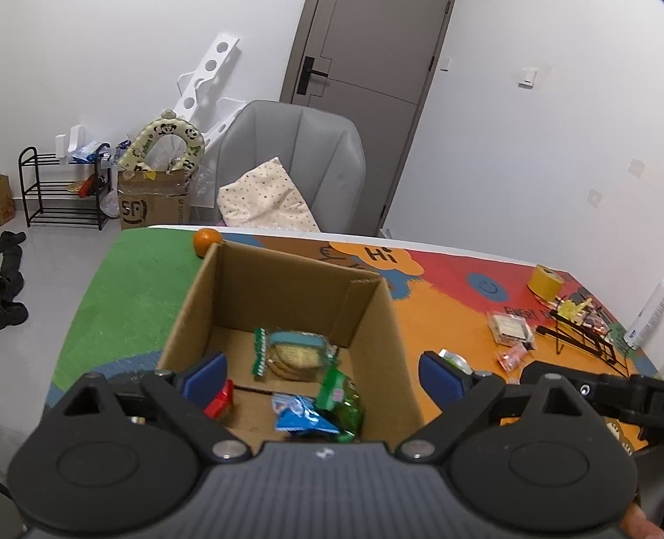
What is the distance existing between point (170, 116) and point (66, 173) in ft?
3.096

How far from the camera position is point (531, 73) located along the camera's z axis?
1.002 metres

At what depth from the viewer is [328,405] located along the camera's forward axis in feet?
0.732

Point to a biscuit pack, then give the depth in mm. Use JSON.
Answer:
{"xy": [293, 353], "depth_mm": 283}

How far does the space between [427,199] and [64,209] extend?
229.7 cm

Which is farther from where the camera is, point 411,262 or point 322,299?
point 411,262

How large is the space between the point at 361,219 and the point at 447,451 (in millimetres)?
2245

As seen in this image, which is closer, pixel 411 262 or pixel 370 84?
pixel 411 262

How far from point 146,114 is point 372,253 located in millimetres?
1694

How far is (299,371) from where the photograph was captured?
27.7cm

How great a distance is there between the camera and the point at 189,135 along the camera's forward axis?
1.331 m

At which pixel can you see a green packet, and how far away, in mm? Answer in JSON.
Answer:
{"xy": [342, 396], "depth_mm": 232}

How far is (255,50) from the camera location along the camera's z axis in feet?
4.772

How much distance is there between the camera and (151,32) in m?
1.203

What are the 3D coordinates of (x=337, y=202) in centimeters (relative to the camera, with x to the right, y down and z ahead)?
(1.9, -21.6, 102.9)

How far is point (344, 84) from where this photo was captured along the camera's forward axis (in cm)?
168.7

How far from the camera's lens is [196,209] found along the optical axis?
1.772 meters

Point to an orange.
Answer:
[207, 240]

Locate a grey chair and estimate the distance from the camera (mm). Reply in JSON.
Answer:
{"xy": [297, 167], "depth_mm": 1044}

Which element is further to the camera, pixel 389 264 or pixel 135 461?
pixel 389 264

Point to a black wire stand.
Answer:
(582,336)

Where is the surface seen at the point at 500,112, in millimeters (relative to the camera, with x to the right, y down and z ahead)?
(781, -732, 1218)

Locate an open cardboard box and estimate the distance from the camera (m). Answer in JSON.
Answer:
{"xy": [388, 331], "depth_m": 0.252}
